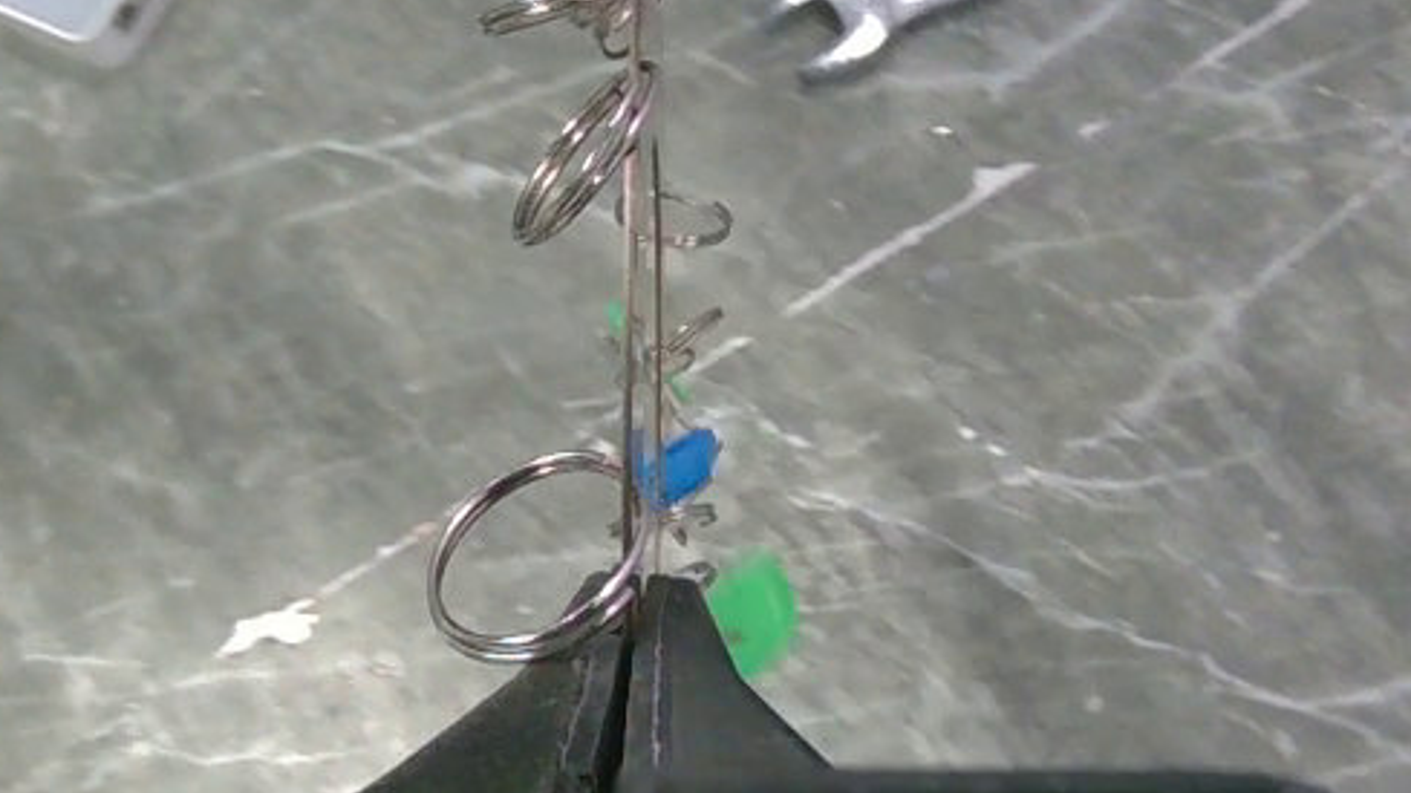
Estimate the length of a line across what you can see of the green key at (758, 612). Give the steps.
True size ≈ 3.3 cm
Edge pixels: (736, 563), (779, 658)
Apparent size = √((779 - 736)² + (658 - 563)²) = 104 px
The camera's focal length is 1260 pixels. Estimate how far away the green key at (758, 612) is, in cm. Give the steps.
Depth = focal length · true size / apparent size = 1260 · 3.3 / 104 = 40.0 cm
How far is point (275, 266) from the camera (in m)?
0.478
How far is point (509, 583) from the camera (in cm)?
42.5
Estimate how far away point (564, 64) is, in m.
0.479
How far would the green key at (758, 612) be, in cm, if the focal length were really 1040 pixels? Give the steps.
Depth = focal length · true size / apparent size = 1040 · 3.3 / 104 = 33.0 cm
